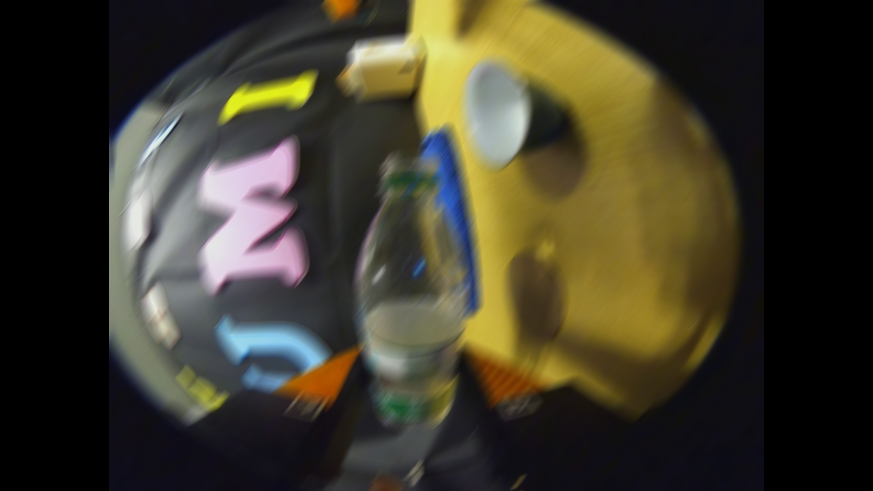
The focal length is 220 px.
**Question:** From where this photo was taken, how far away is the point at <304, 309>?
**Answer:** 36.6cm

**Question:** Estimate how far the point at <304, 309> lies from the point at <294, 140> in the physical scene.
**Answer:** 42.1cm

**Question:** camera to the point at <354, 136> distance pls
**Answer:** 40.1cm

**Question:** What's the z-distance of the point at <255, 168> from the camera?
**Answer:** 31.7cm

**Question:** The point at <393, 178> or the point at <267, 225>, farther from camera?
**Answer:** The point at <267, 225>

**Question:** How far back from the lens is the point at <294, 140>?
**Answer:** 35.1cm

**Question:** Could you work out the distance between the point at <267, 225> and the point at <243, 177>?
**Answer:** 14.7cm

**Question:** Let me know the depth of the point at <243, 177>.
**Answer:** 30.9cm

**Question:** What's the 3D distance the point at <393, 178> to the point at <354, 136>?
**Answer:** 41.5cm

